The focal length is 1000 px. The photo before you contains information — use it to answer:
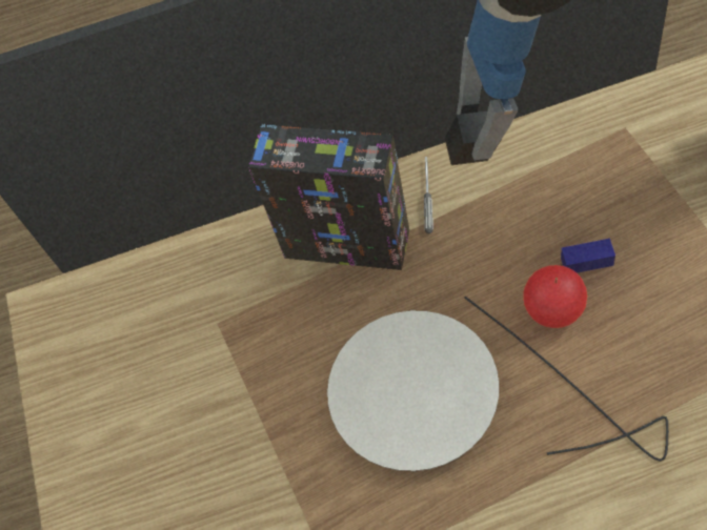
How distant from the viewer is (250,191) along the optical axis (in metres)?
1.807

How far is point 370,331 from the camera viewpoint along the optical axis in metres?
1.299

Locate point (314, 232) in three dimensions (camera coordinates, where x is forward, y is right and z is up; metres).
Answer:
(1.316, -0.052, 0.042)

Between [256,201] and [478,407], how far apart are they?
749 millimetres

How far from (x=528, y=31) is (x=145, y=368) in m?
0.672

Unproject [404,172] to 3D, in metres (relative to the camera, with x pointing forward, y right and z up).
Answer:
(1.441, 0.074, 0.133)

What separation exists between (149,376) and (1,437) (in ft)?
3.108

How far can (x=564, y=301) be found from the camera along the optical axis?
122.7 cm

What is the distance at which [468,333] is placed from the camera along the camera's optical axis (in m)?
1.276

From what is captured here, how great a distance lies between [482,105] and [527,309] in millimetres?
647

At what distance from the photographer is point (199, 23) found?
1448mm

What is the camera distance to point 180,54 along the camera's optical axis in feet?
4.873

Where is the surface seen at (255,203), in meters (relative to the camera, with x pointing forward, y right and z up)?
(1.840, -0.180, 0.113)

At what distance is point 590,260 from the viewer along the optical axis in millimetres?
1296

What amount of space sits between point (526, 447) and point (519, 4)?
537mm

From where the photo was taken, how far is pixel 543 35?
1698mm

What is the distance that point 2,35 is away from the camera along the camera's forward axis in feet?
8.969

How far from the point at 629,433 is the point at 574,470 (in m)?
0.081
